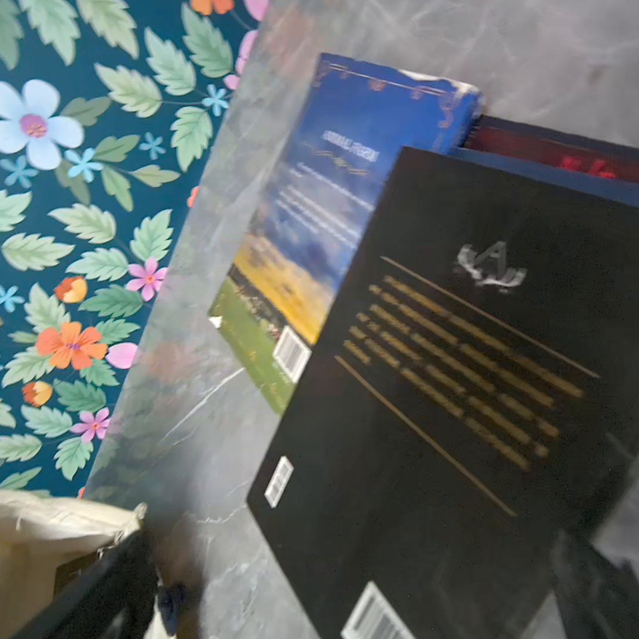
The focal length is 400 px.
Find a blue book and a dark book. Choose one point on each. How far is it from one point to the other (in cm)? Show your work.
Blue book: at (376, 109), depth ≈ 24.3 cm
Dark book: at (533, 308), depth ≈ 14.9 cm
Offset in the image plane ≈ 12.8 cm
Depth offset = 24.3 − 14.9 = 9.4 cm
Total distance = √(offset in the image plane² + depth offset²) = √(12.8² + 9.4²) = 15.9 cm
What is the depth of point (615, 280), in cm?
13.3
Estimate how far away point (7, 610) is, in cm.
35.4
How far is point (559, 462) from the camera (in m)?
0.134
